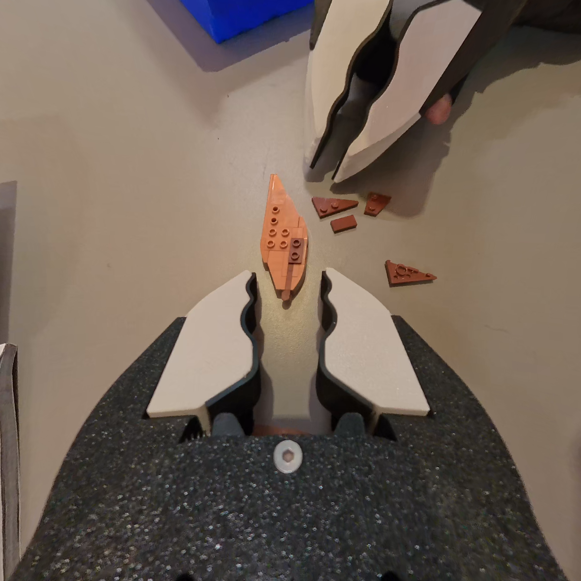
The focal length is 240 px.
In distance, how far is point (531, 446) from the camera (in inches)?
5.07

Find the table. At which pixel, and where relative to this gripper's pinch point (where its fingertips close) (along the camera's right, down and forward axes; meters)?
(126, 157), offset (-0.118, -0.086, 0.032)

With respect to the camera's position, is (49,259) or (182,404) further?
(49,259)

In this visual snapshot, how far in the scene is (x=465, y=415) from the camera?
61mm

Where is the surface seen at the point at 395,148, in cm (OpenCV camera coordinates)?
(7.8, -10.5, 18.0)

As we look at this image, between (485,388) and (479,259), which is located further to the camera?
(479,259)

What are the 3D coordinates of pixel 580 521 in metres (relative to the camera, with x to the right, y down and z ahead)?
(0.143, 0.114, 0.120)

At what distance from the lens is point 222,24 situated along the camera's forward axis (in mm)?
190

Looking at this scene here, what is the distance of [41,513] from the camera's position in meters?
0.119

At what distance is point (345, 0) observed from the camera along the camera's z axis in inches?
4.70

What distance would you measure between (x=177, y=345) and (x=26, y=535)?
5.42 inches

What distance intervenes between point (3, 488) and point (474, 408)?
20.4 centimetres

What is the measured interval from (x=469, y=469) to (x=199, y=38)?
0.319 m

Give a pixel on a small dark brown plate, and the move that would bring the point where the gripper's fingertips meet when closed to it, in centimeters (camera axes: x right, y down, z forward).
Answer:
(296, 250), offset (0.4, -1.4, -0.1)

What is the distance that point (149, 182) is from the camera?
0.170m

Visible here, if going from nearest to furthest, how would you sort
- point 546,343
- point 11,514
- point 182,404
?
point 182,404
point 11,514
point 546,343

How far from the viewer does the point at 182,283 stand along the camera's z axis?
151 millimetres

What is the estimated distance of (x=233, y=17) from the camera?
189mm

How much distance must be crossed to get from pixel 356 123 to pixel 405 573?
229mm
